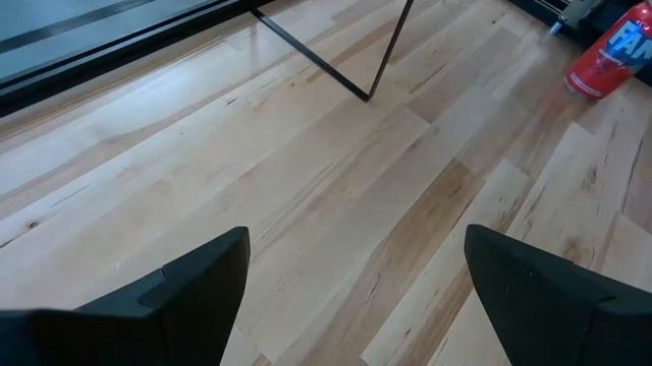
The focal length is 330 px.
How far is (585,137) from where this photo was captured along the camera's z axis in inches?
17.10

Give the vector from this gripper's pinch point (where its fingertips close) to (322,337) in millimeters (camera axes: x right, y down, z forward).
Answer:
(-15, 97, 143)

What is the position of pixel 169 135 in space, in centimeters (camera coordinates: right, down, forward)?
(-15.2, -4.8, 31.4)

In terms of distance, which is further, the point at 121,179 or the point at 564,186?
the point at 564,186

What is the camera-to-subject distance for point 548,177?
0.384 metres

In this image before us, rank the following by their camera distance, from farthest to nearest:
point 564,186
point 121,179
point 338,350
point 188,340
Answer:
1. point 564,186
2. point 121,179
3. point 338,350
4. point 188,340

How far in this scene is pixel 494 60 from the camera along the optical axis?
1.586ft

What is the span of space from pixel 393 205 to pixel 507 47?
1.212 feet

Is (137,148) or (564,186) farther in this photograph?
(564,186)

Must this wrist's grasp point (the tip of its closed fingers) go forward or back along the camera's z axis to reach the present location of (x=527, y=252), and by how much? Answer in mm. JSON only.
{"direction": "back", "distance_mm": 28}

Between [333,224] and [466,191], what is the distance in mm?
153

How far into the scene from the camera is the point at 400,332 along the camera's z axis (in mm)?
264

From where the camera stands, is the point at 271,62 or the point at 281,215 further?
the point at 271,62

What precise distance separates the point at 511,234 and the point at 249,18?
0.402 metres

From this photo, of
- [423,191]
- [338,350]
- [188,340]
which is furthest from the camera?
[423,191]

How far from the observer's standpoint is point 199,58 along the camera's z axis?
37.1 cm

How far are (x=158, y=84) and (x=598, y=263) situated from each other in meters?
0.492

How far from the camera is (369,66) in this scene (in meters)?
0.422

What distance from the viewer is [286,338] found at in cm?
24.7

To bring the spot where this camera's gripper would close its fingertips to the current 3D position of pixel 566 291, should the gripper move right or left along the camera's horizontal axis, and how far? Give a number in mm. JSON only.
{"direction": "right", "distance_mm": 37}

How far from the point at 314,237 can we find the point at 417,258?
0.096 meters

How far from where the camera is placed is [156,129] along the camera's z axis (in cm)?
31.5

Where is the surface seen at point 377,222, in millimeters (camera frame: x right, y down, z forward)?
(46, 34, 311)

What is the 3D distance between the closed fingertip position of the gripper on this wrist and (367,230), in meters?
0.198

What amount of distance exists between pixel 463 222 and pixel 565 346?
0.909 feet

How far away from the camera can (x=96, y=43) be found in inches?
13.69

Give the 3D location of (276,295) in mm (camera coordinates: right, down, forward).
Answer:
(-41, 87, 261)
